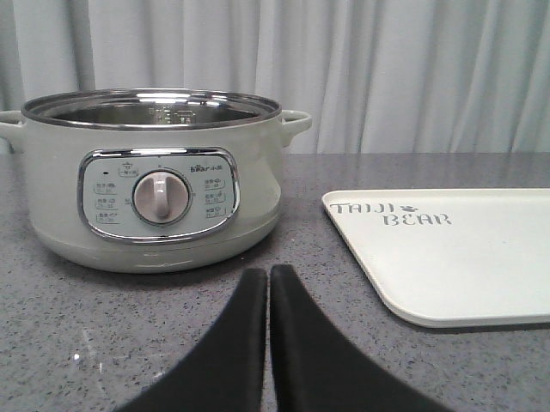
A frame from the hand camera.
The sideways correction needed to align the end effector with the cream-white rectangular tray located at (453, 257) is 18.3 cm to the right.
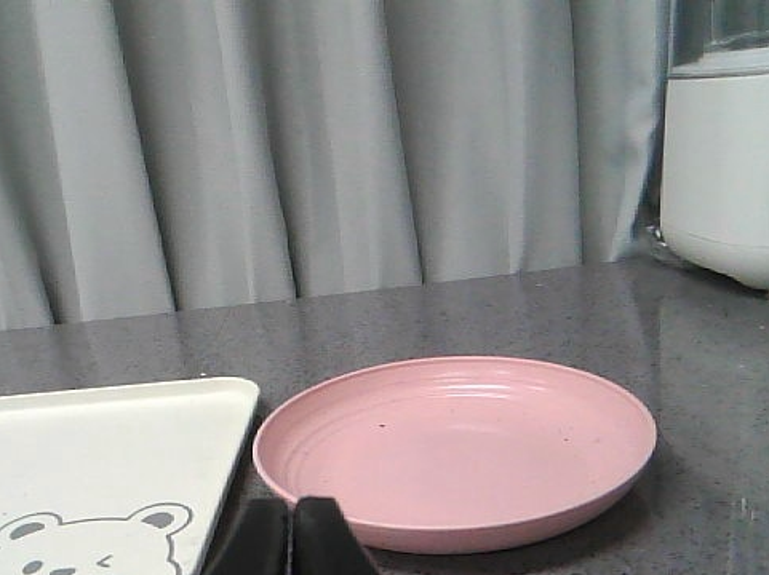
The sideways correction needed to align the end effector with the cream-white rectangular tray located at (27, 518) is 13.7 cm to the left.
